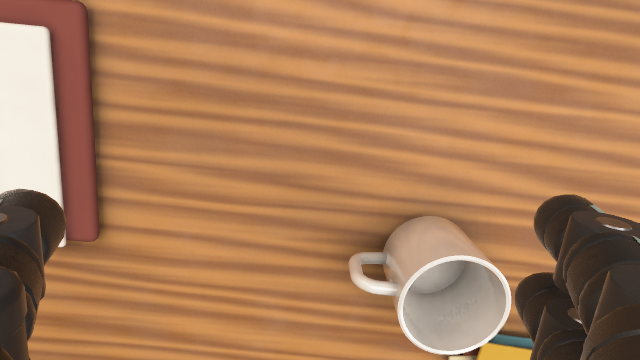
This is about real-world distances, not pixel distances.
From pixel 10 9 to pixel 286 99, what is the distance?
22.6 cm

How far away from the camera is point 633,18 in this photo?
0.370m

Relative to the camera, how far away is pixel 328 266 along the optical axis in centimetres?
43.1

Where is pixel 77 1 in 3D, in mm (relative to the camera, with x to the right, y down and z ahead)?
(-193, -142, 347)

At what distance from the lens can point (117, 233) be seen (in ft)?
1.360

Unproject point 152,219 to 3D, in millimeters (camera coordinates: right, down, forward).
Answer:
(-158, 37, 411)

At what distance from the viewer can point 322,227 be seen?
1.373 ft

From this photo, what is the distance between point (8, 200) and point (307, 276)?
1.062ft

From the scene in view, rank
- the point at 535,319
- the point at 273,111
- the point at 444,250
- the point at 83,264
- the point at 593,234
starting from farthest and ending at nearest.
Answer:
the point at 83,264
the point at 273,111
the point at 444,250
the point at 535,319
the point at 593,234

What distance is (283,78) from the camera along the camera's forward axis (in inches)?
14.84

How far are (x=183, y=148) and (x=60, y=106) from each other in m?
0.103

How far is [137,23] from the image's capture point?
0.361 m

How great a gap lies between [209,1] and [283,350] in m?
0.344

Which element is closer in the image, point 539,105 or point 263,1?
point 263,1

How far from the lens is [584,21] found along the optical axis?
0.370 m

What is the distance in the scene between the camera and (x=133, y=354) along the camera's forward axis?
1.491 feet

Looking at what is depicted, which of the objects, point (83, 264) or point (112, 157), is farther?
point (83, 264)

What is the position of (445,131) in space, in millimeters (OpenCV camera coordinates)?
(113, -44, 394)

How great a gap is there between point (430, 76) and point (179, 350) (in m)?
0.369

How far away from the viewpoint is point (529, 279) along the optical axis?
6.24 inches

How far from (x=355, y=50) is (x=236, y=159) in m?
0.142

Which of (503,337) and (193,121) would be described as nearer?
(193,121)

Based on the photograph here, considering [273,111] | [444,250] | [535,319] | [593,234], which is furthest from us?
[273,111]
